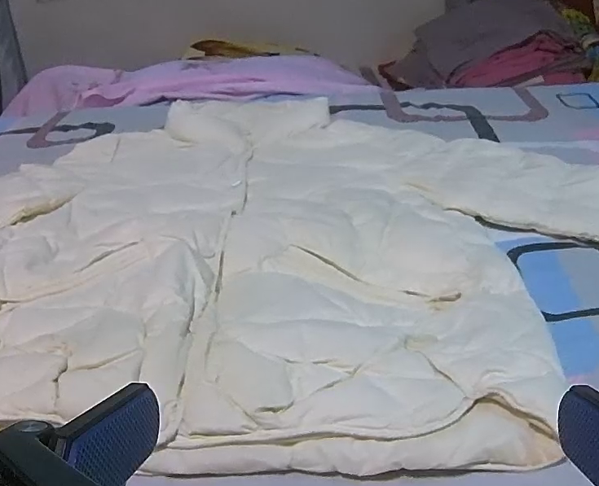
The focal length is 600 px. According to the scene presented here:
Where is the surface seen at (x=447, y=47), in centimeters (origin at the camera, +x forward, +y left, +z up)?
(178.0, -45.2, 61.0)

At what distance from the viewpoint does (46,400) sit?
13.52 inches

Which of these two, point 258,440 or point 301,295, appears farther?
point 301,295

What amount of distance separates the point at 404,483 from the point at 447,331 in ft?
0.405

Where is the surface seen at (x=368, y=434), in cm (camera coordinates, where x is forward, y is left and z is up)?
(32.8, -3.8, -10.8)

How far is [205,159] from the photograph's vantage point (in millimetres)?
707

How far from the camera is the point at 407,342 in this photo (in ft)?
1.285

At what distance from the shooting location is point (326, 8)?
2.124m

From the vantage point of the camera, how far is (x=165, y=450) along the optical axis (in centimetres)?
33.1

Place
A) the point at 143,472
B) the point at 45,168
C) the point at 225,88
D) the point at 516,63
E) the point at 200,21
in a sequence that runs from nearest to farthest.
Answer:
the point at 143,472, the point at 45,168, the point at 225,88, the point at 516,63, the point at 200,21

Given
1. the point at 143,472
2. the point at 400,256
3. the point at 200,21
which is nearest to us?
the point at 143,472

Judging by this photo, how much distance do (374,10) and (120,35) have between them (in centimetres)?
95.4

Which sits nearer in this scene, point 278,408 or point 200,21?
point 278,408

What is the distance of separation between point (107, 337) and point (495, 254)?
0.312m

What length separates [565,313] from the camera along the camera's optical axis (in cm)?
44.3

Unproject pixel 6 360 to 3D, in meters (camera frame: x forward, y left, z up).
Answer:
(0.382, 0.205, -0.081)

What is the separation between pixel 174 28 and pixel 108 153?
1553mm

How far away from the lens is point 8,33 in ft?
6.494

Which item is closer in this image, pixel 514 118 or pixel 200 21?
pixel 514 118

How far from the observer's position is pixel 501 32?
1660 mm

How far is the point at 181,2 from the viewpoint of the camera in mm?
2080

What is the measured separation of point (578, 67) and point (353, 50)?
89.9cm

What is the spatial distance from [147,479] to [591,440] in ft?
0.924
